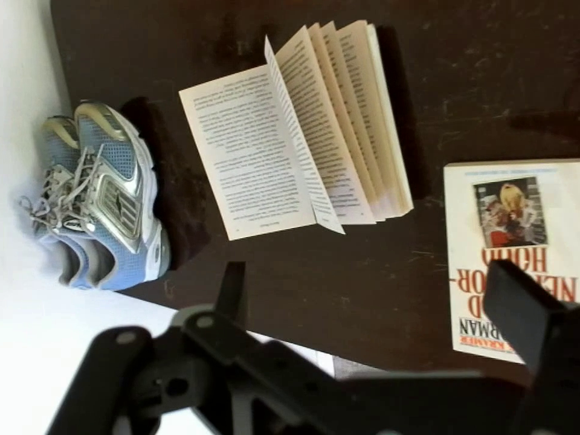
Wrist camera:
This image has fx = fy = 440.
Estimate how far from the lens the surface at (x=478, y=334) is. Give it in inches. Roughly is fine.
Around 16in.
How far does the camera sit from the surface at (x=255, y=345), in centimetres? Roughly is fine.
Around 10cm.
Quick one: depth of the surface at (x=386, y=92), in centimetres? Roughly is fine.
Around 38cm.
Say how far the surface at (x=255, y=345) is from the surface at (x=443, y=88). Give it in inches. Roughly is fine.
Around 14in.
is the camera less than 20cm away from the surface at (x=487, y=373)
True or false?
False.
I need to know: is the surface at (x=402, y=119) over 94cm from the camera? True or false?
False.
